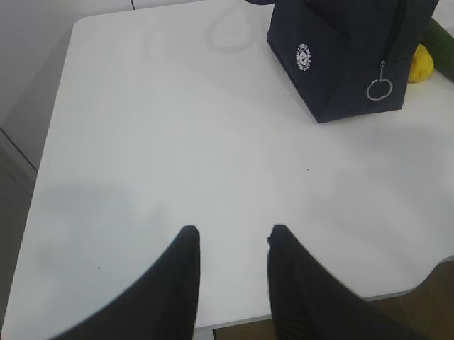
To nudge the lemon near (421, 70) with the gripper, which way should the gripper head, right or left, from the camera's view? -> Right
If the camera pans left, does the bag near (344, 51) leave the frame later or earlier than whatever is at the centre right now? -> Earlier
